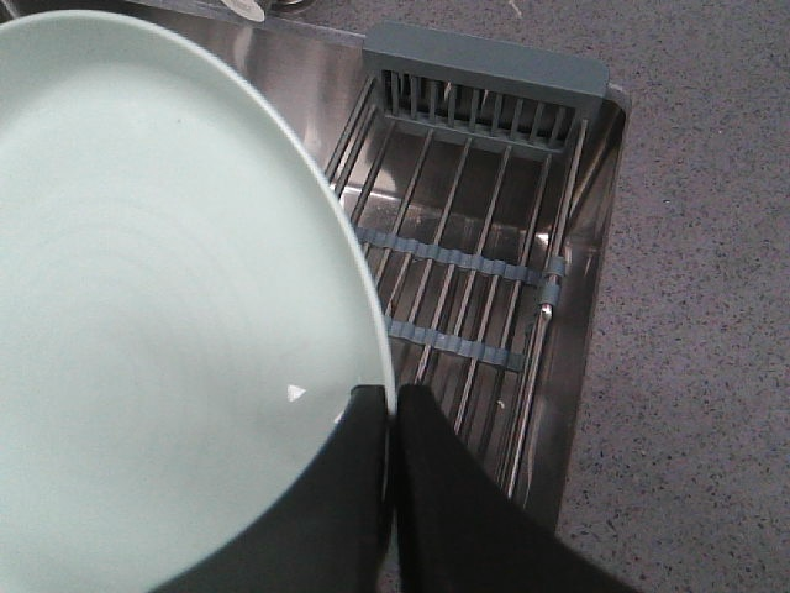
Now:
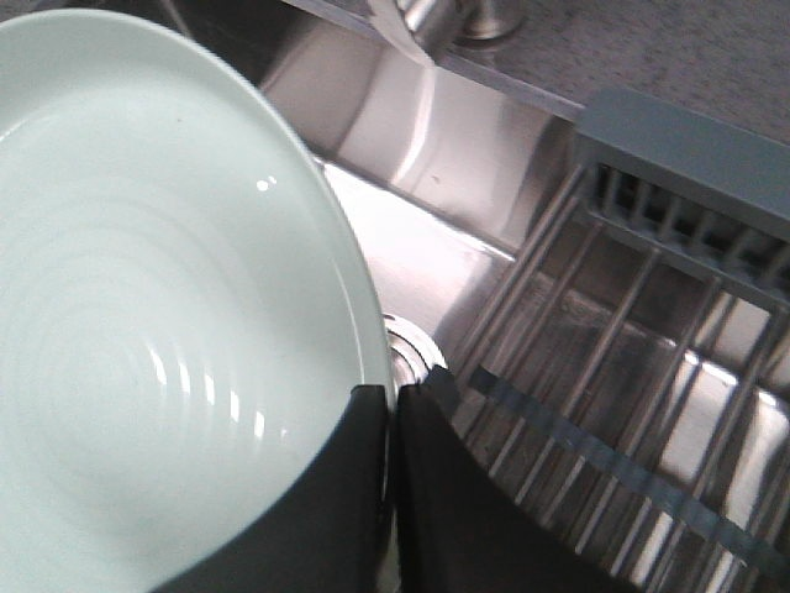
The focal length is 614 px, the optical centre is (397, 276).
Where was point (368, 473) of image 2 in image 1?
on the gripper
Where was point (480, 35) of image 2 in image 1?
[290, 2]
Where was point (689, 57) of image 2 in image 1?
[423, 1]
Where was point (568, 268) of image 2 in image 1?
[381, 150]
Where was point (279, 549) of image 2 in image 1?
on the gripper
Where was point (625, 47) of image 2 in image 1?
[383, 0]
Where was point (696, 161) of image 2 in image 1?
[438, 54]
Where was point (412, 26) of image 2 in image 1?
out of view
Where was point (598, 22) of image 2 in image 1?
out of view
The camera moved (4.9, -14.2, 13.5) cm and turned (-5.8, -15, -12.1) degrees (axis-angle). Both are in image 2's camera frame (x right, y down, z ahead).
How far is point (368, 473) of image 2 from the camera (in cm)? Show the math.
Same point in image 1: it moves with the camera, so can't triangulate
Estimated depth ≈ 8.5 cm
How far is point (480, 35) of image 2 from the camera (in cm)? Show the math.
Same point in image 1: (290, 2)
Lens distortion: small
Corrected for the turn = (290, 2) rotated by (5.8, 15, 12.1) degrees = (519, -77)
Shift in y = -77 - 35 = -112 px
Pixels from centre = -77 - 276 = -353 px
Depth = (focal length · move down - pixels from centre · move ahead) / shift = (614 · (-14.2) - (-353) · 13.5) / (-112) = (-8718.8 - (-4765.5)) / (-112) = -3953.3 / (-112) = 35.3 cm
